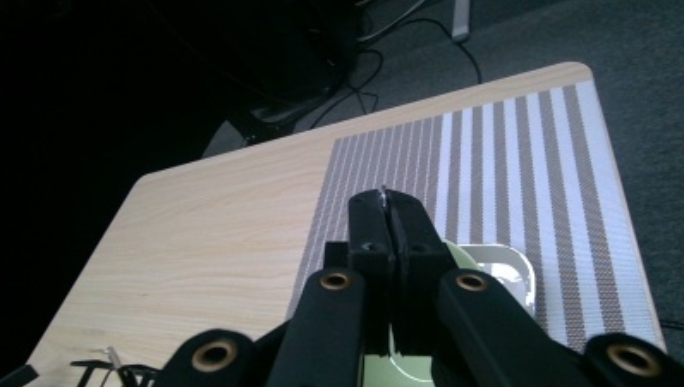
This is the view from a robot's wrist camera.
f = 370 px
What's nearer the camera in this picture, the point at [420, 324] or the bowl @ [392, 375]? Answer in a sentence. Of the point at [420, 324] and the bowl @ [392, 375], nearest the camera position is the point at [420, 324].
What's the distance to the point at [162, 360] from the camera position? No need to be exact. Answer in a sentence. The point at [162, 360] appears at a camera distance of 17 inches.
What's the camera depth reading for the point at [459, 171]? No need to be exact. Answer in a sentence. From the viewpoint of this photo, the point at [459, 171] is 15 inches away.
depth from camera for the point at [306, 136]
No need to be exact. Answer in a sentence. The camera is separated from the point at [306, 136] by 22 inches.
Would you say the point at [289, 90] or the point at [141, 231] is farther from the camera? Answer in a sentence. Of the point at [289, 90] and the point at [141, 231], the camera is farther from the point at [289, 90].
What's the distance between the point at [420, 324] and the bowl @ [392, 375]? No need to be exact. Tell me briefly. Straight-line distance, the point at [420, 324] to the bowl @ [392, 375]: 9 inches.
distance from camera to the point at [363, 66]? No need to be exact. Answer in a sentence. The scene depth at the point at [363, 66] is 78 inches.
